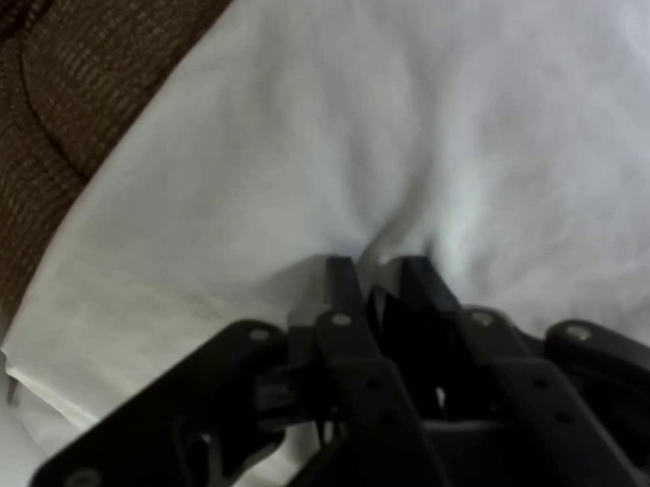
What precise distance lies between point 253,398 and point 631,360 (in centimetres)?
7.4

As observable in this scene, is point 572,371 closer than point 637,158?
Yes

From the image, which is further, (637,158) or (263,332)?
(637,158)

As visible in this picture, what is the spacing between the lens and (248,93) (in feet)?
0.553

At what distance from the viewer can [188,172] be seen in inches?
6.76

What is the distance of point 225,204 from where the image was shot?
0.171m

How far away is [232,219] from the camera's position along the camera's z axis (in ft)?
0.564

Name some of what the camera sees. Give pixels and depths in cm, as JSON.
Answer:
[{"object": "white cloth", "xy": [235, 187], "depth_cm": 17.1}]

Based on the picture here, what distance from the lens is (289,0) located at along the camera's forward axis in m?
0.168

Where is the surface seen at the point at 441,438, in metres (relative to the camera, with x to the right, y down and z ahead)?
(0.019, 0.032, 0.096)

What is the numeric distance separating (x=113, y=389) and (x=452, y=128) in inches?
5.40

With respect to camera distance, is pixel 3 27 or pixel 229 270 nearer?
pixel 229 270

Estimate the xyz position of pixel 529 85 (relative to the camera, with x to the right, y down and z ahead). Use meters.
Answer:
(0.055, -0.043, 0.161)

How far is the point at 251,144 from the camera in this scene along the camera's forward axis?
169mm

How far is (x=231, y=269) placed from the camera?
0.570ft

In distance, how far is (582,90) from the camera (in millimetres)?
162

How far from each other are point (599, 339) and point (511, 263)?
0.129 ft
